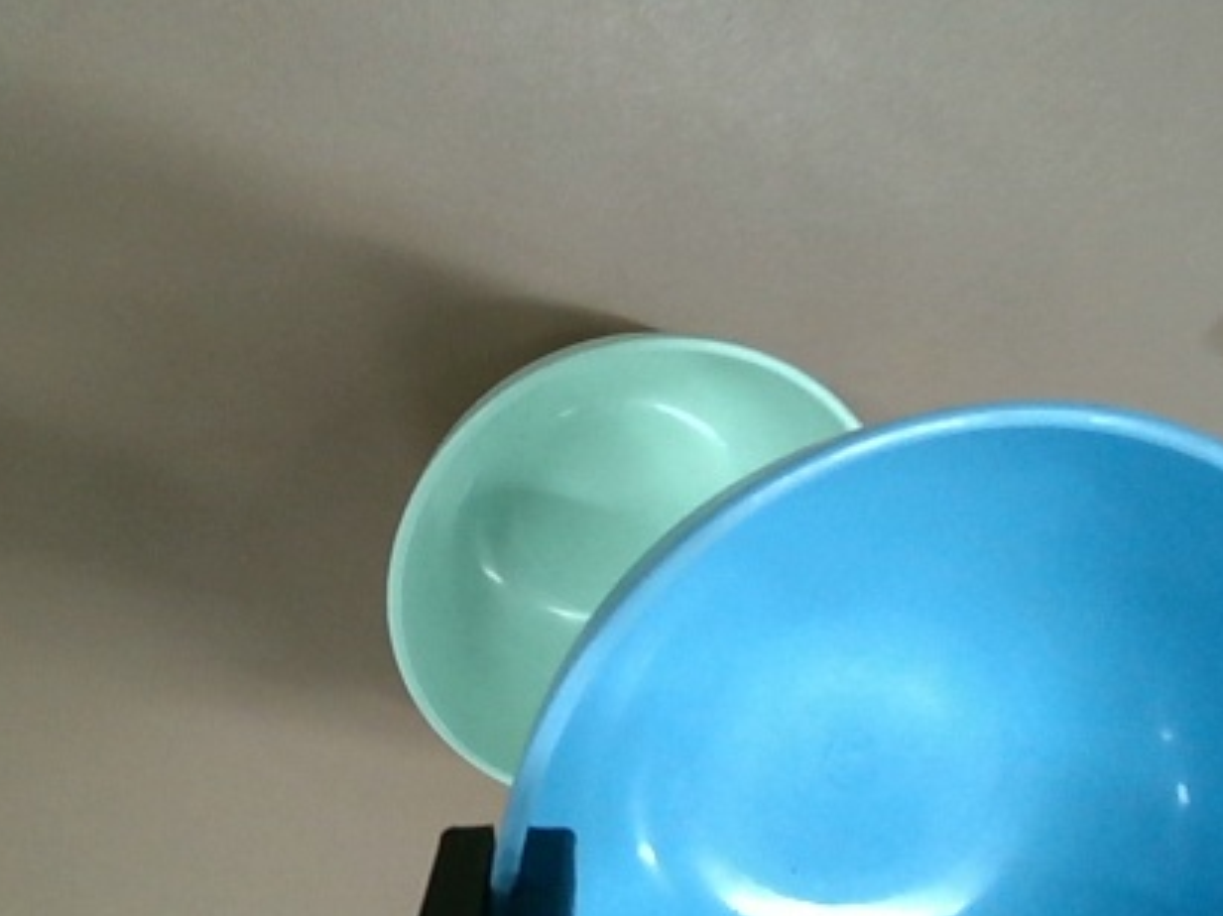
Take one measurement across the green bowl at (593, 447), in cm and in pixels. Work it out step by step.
Actual size: about 11.8 cm
Edge pixels: (405, 679), (733, 346)
Apparent size = sqrt((733 - 405)^2 + (679 - 346)^2) = 467 px
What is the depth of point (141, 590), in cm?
32.9
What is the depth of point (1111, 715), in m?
0.182
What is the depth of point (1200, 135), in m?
0.340
